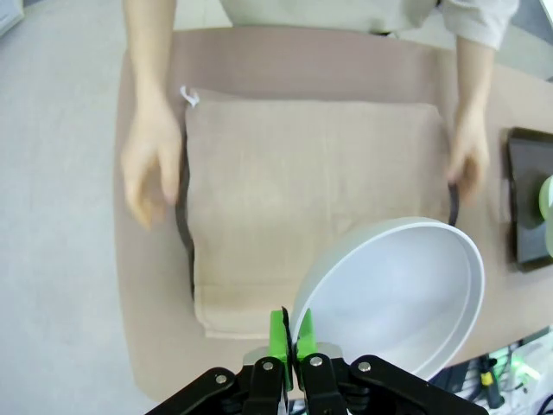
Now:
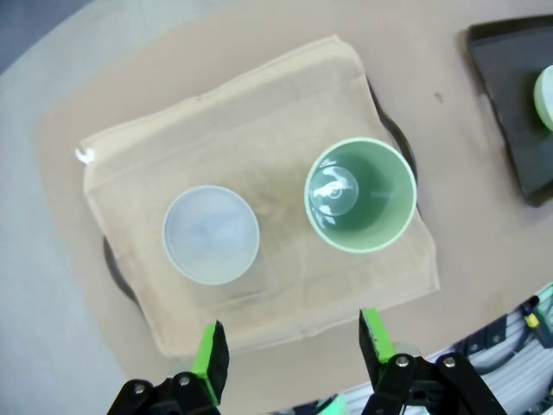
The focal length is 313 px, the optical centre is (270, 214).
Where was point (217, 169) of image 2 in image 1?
[306, 166]
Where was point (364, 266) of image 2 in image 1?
hidden
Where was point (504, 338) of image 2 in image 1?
[460, 390]
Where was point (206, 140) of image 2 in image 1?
[304, 140]
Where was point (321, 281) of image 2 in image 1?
hidden
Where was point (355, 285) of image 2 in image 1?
hidden
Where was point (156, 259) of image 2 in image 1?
[224, 223]
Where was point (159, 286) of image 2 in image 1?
[216, 249]
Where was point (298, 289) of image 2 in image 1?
hidden
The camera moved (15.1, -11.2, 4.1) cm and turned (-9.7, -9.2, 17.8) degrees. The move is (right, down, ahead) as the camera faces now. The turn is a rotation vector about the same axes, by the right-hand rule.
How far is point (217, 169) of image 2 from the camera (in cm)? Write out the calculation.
Same point in image 1: (306, 166)
Lens distortion: small
With the camera's turn undone = (306, 166) rotated by (9.7, 9.2, -17.8) degrees = (334, 91)
Disparity in x = 334 - 217 = 117 px
Pixels from centre = 334 - 270 = 64 px
Depth = (focal length * move right - pixels from centre * move ahead) / disparity = (313 * 15.1 - 64 * 4.1) / 117 = (4726.3 - 262.4) / 117 = 4463.9 / 117 = 38.2 cm
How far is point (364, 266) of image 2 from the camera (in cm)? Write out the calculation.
Same point in image 1: hidden, so can't triangulate
Estimated depth ~ 40.3 cm
